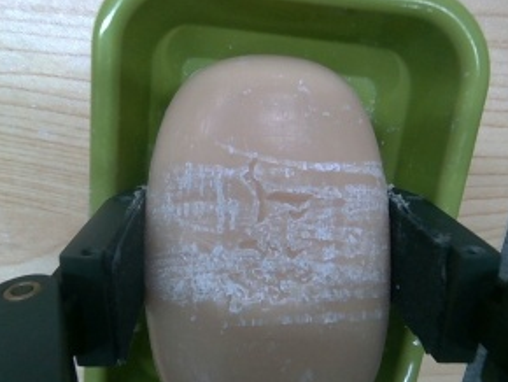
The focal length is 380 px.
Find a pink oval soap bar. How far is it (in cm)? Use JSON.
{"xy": [268, 204], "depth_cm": 7.3}
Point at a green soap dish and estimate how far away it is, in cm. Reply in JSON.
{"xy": [400, 41], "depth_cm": 10.3}
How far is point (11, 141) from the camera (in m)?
0.124
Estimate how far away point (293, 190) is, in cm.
7.3
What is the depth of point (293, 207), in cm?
7.3
